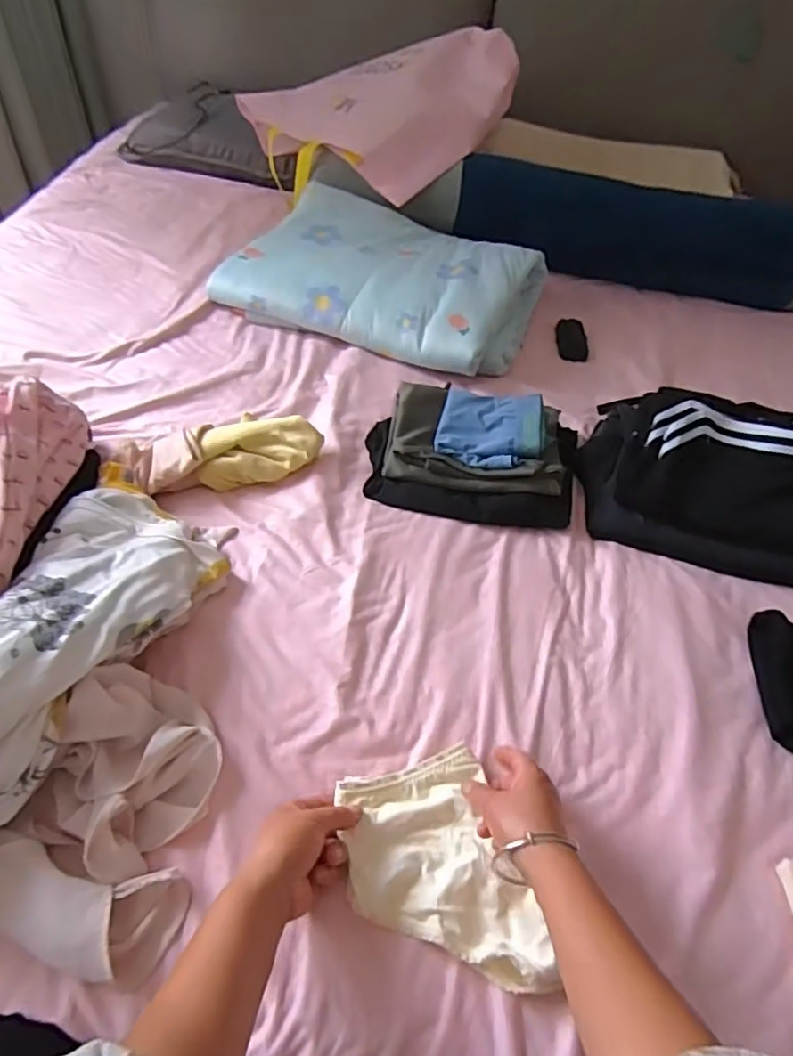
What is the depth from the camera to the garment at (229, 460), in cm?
80.5
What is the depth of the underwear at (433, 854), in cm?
51.9
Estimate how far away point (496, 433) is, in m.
0.82
